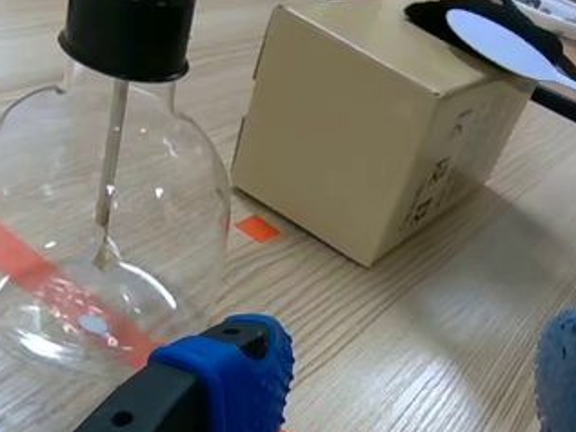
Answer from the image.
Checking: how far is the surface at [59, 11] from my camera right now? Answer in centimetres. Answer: 57.2 centimetres.
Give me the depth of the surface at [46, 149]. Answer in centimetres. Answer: 24.0 centimetres.
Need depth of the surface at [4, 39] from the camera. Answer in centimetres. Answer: 51.1 centimetres.
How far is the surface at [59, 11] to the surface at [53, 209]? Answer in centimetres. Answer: 37.4 centimetres.
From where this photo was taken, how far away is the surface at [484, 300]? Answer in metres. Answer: 0.387 metres.
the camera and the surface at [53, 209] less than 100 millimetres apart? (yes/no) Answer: No.
